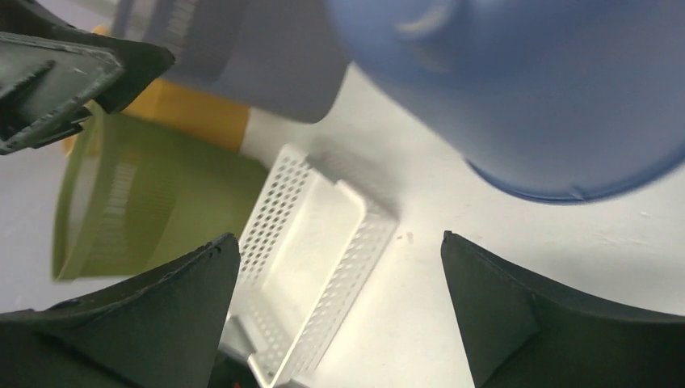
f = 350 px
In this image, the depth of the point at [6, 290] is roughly 670 mm.
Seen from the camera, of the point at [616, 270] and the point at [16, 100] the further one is the point at [616, 270].
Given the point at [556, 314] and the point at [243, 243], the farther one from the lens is the point at [243, 243].
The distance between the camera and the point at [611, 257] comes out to 304 mm.
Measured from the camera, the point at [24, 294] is 689 mm away.
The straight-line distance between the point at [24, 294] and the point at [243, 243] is 495 mm.
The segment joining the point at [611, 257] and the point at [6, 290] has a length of 970 mm.
